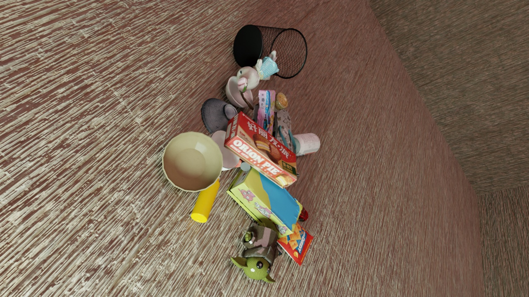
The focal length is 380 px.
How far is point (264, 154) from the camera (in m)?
1.066
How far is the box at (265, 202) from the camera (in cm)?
112.6
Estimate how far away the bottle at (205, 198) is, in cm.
99.7
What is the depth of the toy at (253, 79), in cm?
120.1
